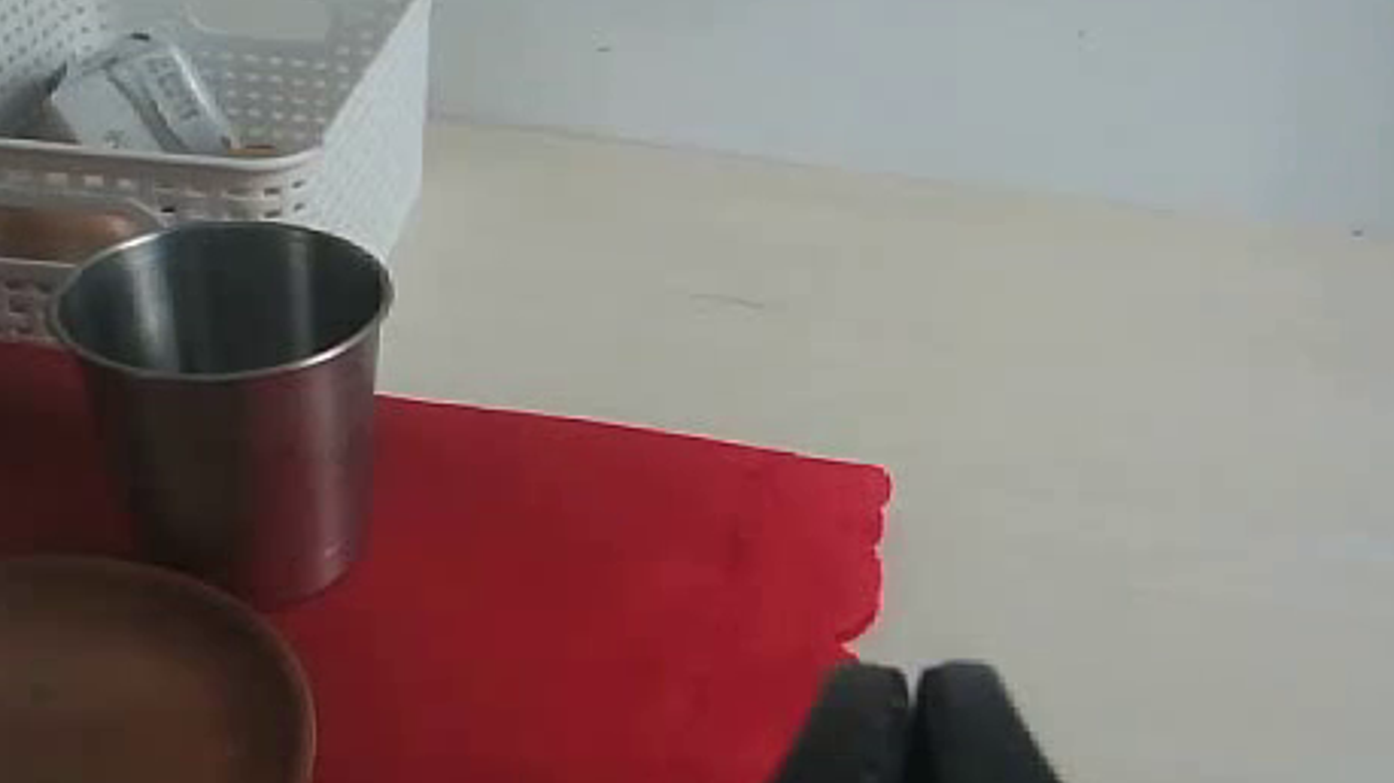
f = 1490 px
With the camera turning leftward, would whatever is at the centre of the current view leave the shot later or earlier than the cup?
earlier

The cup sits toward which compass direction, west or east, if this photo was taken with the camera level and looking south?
east

